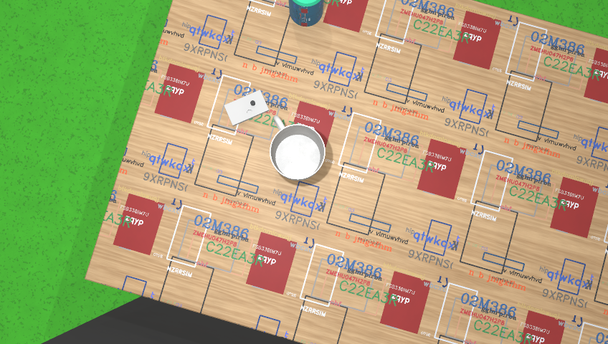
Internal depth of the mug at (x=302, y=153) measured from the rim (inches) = 3.5
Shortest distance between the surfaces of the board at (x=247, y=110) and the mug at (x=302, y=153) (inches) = 1.4
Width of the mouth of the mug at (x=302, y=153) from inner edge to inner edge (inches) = 3.7
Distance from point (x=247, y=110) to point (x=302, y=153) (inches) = 5.3
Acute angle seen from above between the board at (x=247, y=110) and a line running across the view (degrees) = 24
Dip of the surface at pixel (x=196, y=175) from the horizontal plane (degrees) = 0
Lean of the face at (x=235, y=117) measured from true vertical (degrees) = 90
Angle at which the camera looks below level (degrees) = 86
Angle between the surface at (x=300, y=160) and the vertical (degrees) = 90
